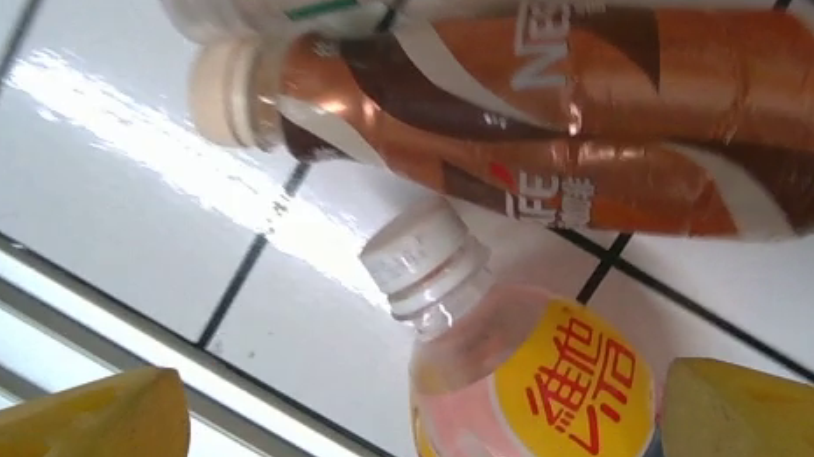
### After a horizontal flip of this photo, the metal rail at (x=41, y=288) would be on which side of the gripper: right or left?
Right.

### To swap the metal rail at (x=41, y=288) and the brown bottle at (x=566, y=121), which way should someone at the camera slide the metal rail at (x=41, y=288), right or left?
Right.

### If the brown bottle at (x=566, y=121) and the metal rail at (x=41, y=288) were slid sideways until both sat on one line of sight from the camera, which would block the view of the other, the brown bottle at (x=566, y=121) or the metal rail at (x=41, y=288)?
The brown bottle.

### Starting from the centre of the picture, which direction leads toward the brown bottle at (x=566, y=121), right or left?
Right.

